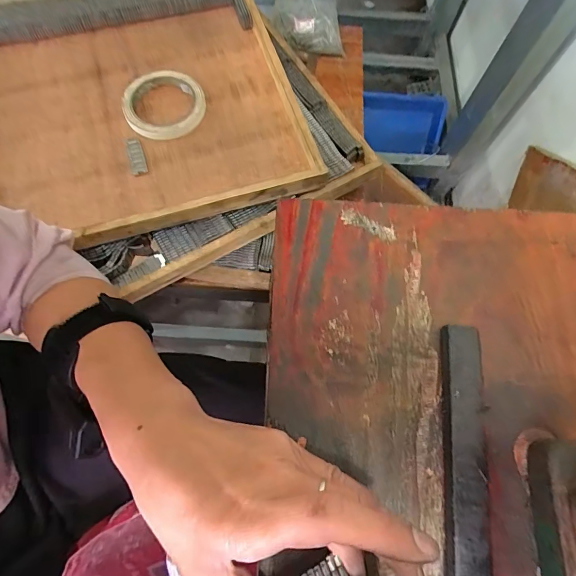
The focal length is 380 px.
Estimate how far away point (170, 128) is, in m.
0.47
